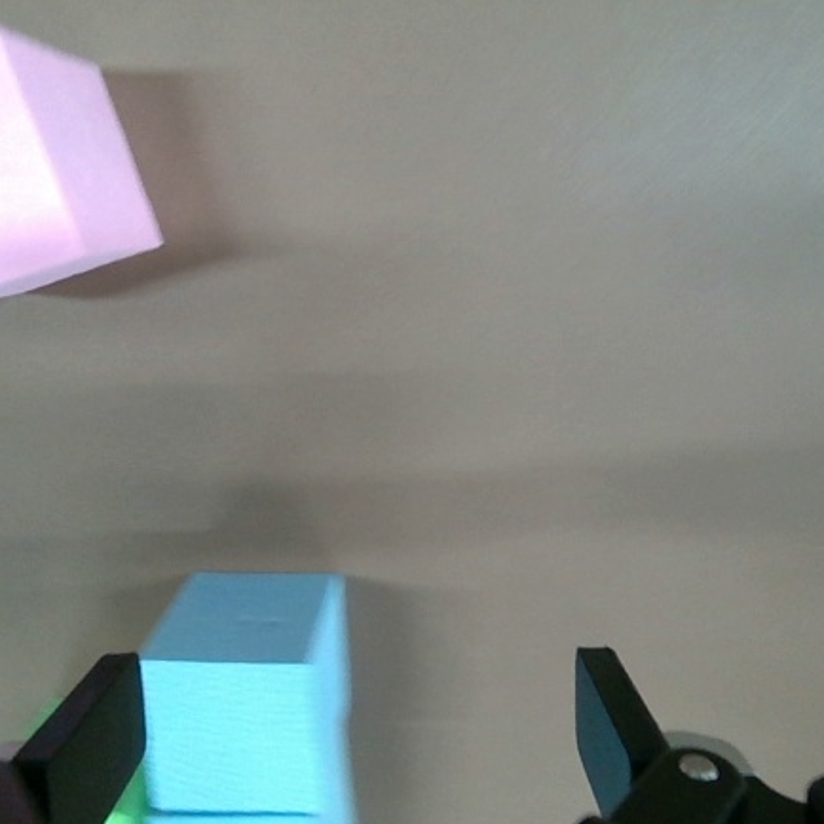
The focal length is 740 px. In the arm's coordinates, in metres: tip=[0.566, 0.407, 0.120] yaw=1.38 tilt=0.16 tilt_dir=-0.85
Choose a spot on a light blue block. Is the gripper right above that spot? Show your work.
Light blue block: at (245, 659)
Spot straight below the gripper: (407, 479)
Offset right in the picture ≈ -0.046 m
Offset up in the picture ≈ -0.038 m
Picture right, in the arm's axes = (cos(yaw), sin(yaw)) = (cos(1.38), sin(1.38)) = (0.190, 0.982)
Picture up, in the arm's axes = (-sin(yaw), cos(yaw)) = (-0.982, 0.190)
Move = offset right * picture right + offset up * picture up = -0.046 * (0.190, 0.982) + (-0.038) * (-0.982, 0.190) = (0.029, -0.052) m
New position = tip + move = (0.566, 0.407) + (0.029, -0.052) = (0.595, 0.355) m
Distance to move = sqrt(0.029^2 + (-0.052)^2) = 0.060 m
Lined up (within 0.02 m)? 0.060 >= 0.02, so no
